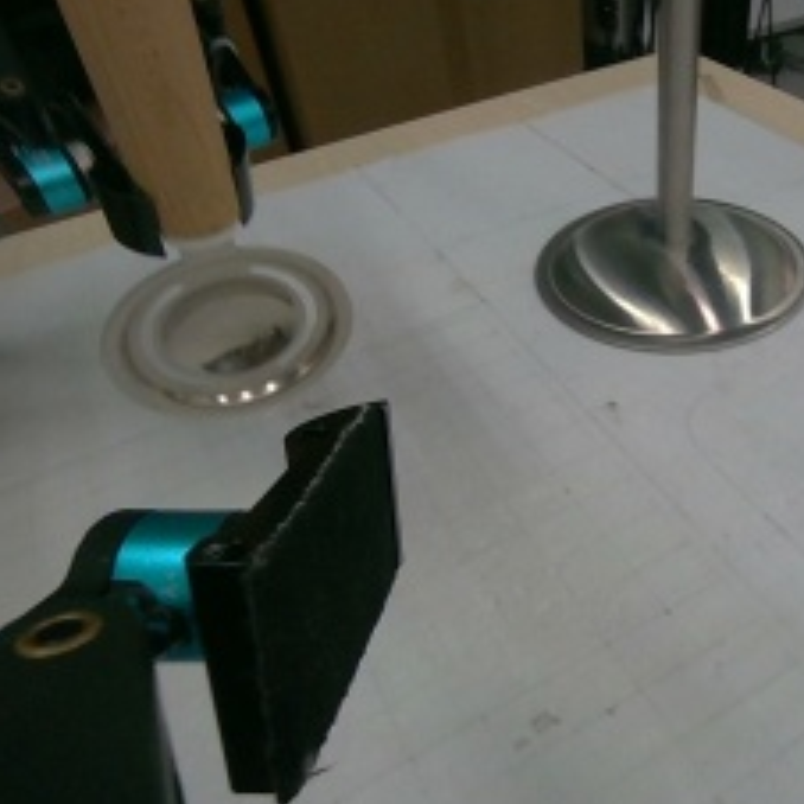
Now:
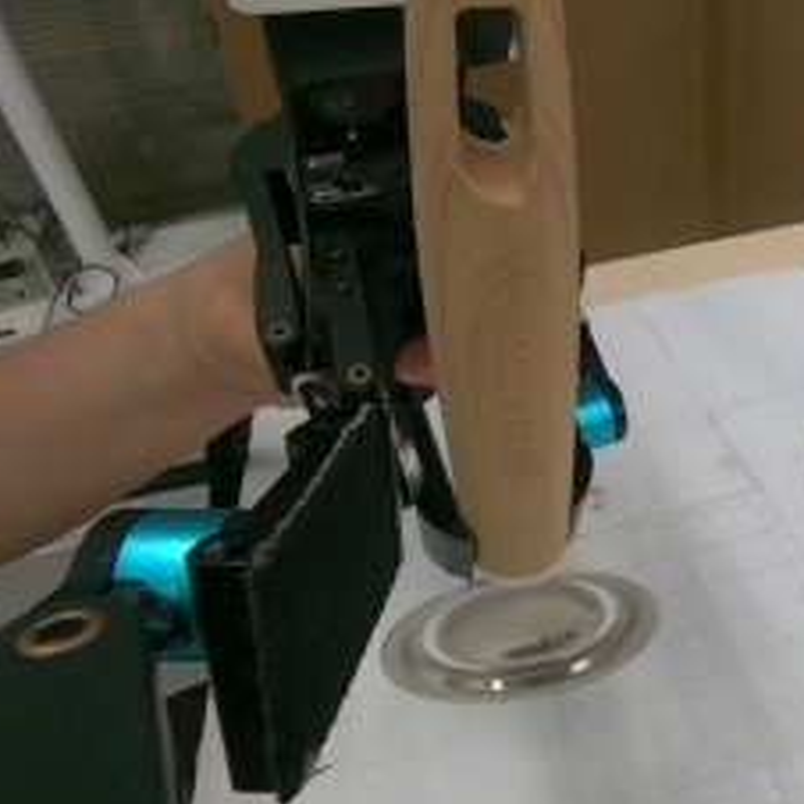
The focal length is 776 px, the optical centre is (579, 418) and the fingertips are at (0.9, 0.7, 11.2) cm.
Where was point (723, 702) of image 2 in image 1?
[463, 462]
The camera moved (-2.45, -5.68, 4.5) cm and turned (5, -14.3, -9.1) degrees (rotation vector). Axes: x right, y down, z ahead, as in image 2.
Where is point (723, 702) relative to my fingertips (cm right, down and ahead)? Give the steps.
In image 1: (463, 462)
Lens distortion: small
Without the rotation = (463, 462) rotated by (-5, 14.3, 9.1) degrees = (646, 526)
Parallax in y = 526 - 702 = -176 px
Pixels from centre = 526 - 418 = 108 px
Depth = (focal length · move down - pixels from centre · move ahead) / parallax = (776 · (-5.68) - 108 · 4.5) / (-176) = (-4407.68 - 486) / (-176) = -4893.68 / (-176) = 27.8 cm
Right of the camera = (x - centre x) · depth / focal length = (723 - 579) · 27.8 / 776 = 5.2 cm
Down from the camera = (y - centre y) · depth / focal length = (702 - 418) · 27.8 / 776 = 10.2 cm
Offset = (right, down, depth) - fingertips = (5.2, 10.2, 27.8) - (0.9, 0.7, 11.2) = (4.3, 9.5, 16.6) cm
Would the fingertips close on that exact spot? no
